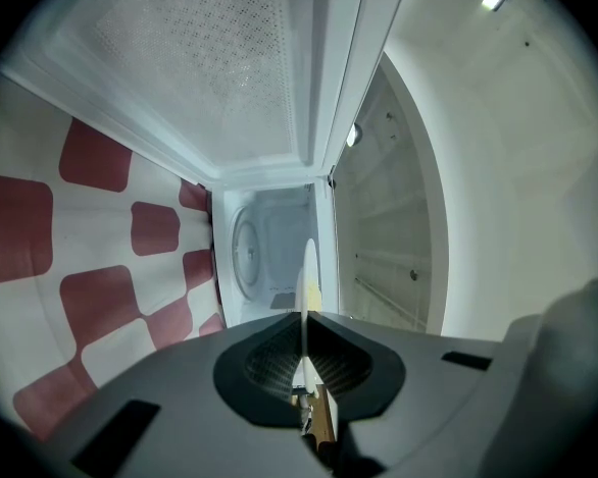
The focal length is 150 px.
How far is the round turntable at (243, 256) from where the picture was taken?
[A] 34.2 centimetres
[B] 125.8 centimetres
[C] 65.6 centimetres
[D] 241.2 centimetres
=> [A]
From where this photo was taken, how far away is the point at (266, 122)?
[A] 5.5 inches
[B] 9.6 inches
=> [A]
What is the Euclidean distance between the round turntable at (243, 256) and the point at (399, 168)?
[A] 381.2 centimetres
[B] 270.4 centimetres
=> [A]
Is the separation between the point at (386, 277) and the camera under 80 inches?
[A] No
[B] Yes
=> [A]
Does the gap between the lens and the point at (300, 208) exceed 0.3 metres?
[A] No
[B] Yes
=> [B]
